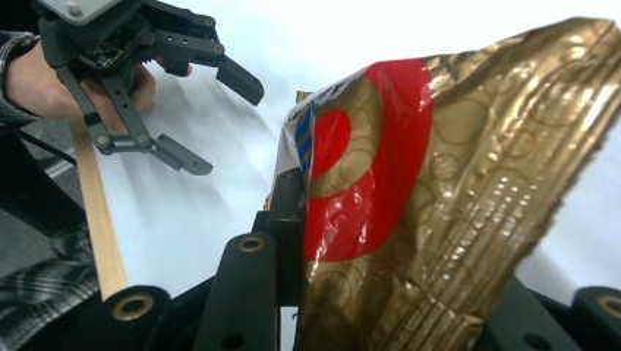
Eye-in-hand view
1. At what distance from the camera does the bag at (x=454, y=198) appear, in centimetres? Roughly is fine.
It's 5 cm away.
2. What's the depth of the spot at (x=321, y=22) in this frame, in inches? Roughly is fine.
About 13 in.
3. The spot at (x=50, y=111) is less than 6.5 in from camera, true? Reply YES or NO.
NO.
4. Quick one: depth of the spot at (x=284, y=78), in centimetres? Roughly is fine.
Depth: 30 cm.
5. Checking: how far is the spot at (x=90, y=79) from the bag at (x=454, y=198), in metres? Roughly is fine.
~0.24 m
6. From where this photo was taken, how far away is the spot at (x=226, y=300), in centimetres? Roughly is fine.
Its depth is about 6 cm.
